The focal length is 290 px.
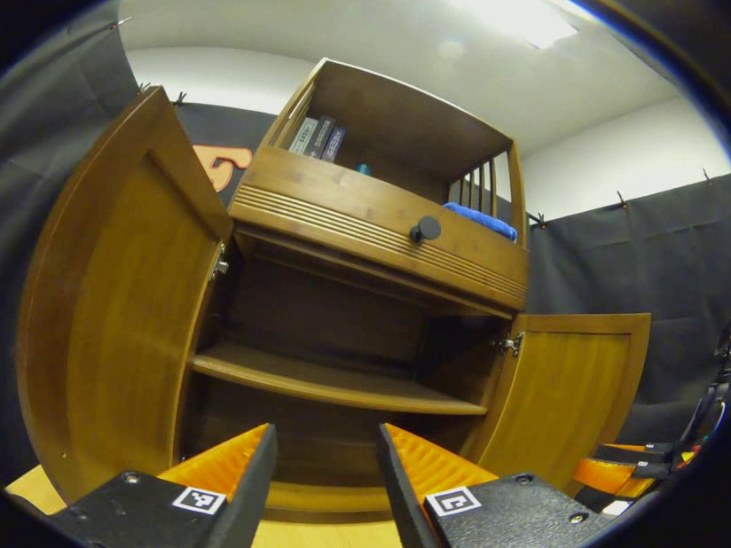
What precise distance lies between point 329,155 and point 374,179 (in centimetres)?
26.9

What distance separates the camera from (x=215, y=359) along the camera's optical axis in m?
0.367

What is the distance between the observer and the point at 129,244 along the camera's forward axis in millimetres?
134

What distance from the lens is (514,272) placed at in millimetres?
459

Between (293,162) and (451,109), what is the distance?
0.539m

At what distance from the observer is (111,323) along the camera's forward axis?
128 mm

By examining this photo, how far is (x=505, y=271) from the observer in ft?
1.477

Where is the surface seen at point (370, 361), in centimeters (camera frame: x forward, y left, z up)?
(72.8, -1.7, -26.5)

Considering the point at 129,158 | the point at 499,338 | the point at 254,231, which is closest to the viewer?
the point at 129,158

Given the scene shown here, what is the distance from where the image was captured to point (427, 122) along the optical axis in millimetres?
693

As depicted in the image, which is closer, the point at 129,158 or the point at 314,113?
the point at 129,158

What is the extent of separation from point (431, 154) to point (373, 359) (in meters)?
0.729

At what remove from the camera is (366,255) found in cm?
36.4

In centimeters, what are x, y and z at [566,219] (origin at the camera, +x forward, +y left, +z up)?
(114.4, -102.1, 31.8)

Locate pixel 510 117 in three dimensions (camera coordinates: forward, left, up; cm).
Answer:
(177.4, -123.8, 145.6)

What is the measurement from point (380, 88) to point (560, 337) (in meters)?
0.746

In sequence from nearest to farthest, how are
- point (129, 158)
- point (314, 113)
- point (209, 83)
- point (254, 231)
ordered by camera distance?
point (129, 158) < point (254, 231) < point (314, 113) < point (209, 83)

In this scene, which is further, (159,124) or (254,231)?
(254,231)

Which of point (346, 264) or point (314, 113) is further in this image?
point (314, 113)

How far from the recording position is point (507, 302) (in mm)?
442

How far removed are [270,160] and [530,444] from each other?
620 mm

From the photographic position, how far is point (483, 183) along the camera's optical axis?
2.449ft

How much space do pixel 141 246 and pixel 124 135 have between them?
3.76 inches
